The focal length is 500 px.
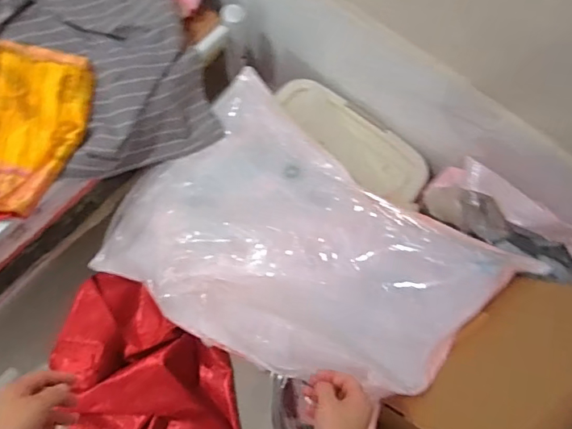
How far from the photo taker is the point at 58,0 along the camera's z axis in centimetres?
108.9

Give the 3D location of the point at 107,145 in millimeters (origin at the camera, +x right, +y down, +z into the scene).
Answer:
(-385, -149, 1076)

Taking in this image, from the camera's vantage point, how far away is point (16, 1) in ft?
3.436

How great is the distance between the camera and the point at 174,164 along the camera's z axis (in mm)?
1187

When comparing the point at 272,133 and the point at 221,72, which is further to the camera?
the point at 221,72

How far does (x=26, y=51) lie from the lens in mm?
1077

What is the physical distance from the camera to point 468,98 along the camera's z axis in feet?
3.672

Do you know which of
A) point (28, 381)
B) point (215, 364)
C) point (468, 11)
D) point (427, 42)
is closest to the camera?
point (28, 381)

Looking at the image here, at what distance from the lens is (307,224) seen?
3.602ft

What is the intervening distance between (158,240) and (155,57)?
40.4cm

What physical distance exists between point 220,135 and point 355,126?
1.093ft

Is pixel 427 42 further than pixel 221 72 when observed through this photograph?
No

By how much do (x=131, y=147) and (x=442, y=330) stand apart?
2.474 feet

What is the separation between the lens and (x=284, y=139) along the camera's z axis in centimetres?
117.2

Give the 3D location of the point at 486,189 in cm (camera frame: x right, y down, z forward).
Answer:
(39.1, -4.8, 99.9)

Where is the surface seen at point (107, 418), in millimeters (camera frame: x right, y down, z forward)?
(-443, 506, 1236)

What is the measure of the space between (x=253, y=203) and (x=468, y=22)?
584 millimetres

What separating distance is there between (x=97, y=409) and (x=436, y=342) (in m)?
0.831

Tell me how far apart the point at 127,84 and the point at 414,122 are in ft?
2.250

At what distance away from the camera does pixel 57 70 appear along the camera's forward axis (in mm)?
1088

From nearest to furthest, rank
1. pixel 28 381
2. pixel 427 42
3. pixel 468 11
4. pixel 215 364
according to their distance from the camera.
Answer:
pixel 28 381, pixel 468 11, pixel 427 42, pixel 215 364

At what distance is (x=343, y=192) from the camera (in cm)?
108.6

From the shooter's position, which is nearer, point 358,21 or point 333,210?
point 333,210
